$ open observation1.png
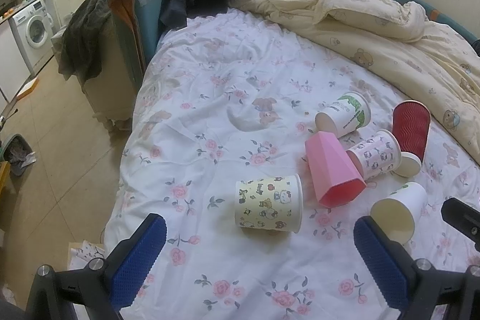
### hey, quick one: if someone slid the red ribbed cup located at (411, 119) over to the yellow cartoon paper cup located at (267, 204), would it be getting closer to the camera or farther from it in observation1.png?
closer

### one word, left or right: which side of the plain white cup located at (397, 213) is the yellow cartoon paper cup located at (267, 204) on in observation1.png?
left

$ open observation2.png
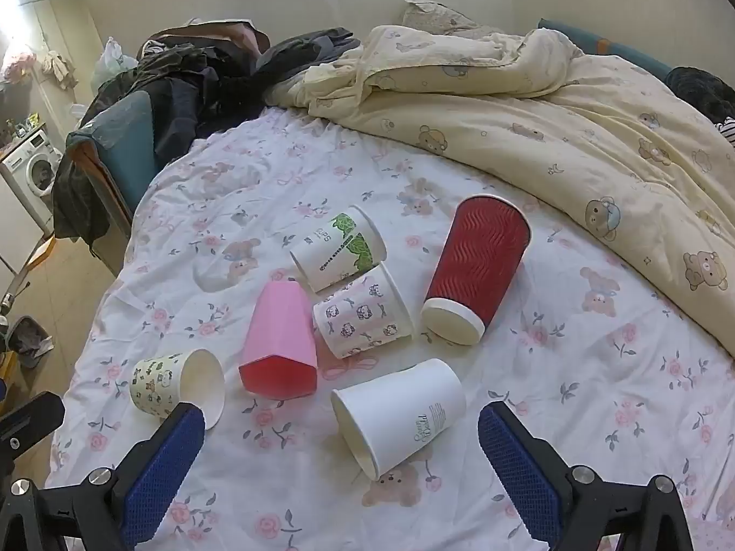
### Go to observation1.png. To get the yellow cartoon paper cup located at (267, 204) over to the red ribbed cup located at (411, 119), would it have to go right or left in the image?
right

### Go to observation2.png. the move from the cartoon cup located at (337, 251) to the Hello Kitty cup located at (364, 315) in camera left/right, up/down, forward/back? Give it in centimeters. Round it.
2 right, then 6 down, then 6 back

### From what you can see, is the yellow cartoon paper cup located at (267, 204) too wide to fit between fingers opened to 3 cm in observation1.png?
Yes.

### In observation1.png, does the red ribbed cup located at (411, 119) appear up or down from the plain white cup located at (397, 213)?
up

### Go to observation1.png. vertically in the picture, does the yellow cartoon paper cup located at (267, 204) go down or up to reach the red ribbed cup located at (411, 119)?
up

